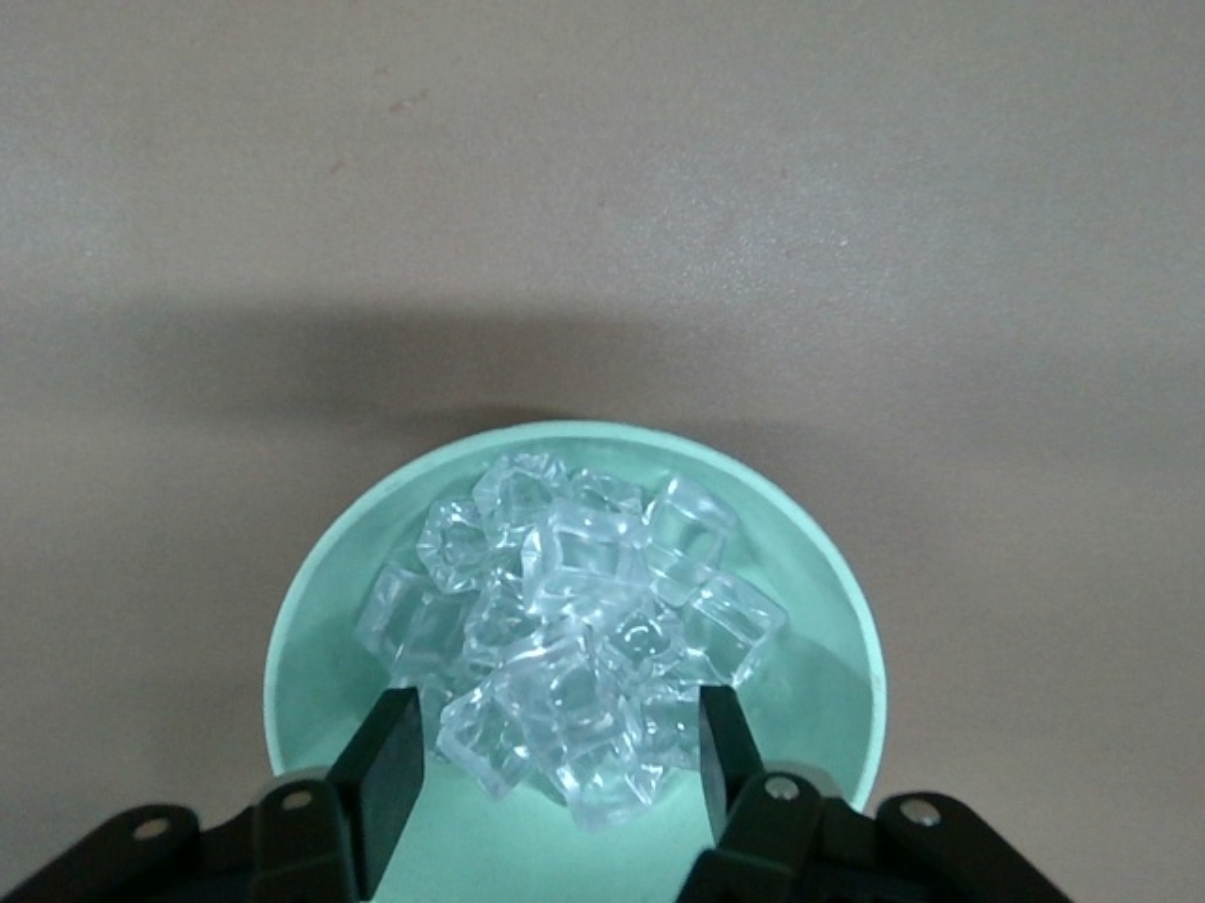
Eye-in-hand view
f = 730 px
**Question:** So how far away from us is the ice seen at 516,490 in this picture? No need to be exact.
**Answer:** 17 centimetres

